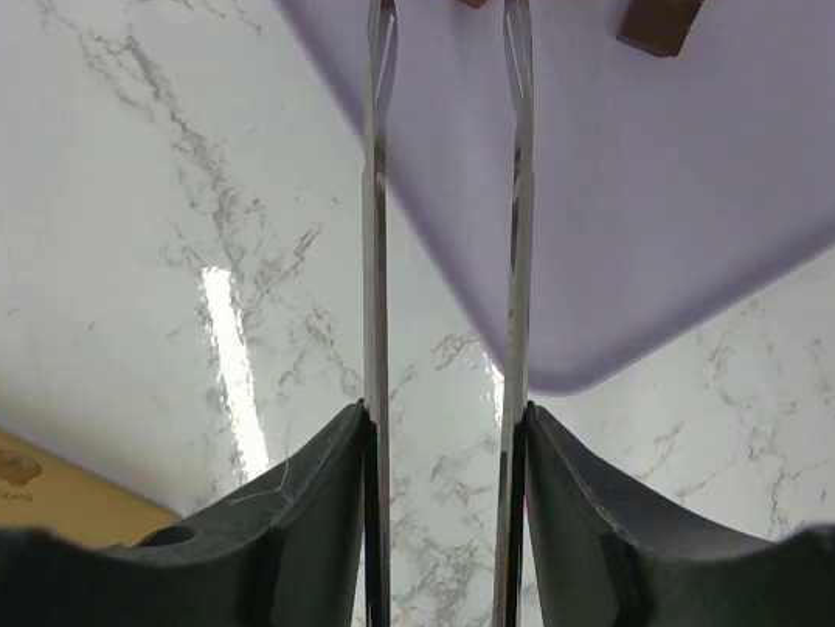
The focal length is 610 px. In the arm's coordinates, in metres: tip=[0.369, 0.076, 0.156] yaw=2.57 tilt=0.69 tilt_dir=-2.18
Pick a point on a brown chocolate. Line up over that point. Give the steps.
Brown chocolate: pixel (663, 8)
Spot straight below the gripper: (437, 327)
Offset right in the picture ≈ 0.094 m
Offset up in the picture ≈ 0.135 m
Picture right, in the arm's axes = (cos(yaw), sin(yaw)) = (cos(2.57), sin(2.57)) = (-0.841, 0.541)
Picture up, in the arm's axes = (-sin(yaw), cos(yaw)) = (-0.541, -0.841)
Move = offset right × picture right + offset up × picture up = 0.094 × (-0.841, 0.541) + 0.135 × (-0.541, -0.841) = (-0.152, -0.063) m
Target = tip + move = (0.369, 0.076) + (-0.152, -0.063) = (0.217, 0.013) m
Length of the move = √((-0.152)² + (-0.063)²) = 0.165 m
Lined up before the move (within 0.02 m)? 0.165 ≥ 0.02, so no
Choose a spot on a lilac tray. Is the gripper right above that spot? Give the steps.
Lilac tray: pixel (694, 174)
Spot straight below the gripper: (437, 327)
Offset right in the picture ≈ 0.118 m
Offset up in the picture ≈ 0.071 m
Picture right, in the arm's axes = (cos(yaw), sin(yaw)) = (cos(2.57), sin(2.57)) = (-0.841, 0.541)
Picture up, in the arm's axes = (-sin(yaw), cos(yaw)) = (-0.541, -0.841)
Move = offset right × picture right + offset up × picture up = 0.118 × (-0.841, 0.541) + 0.071 × (-0.541, -0.841) = (-0.138, 0.004) m
Target = tip + move = (0.369, 0.076) + (-0.138, 0.004) = (0.231, 0.080) m
Length of the move = √((-0.138)² + 0.004²) = 0.138 m
Lined up (within 0.02 m)? 0.138 ≥ 0.02, so no
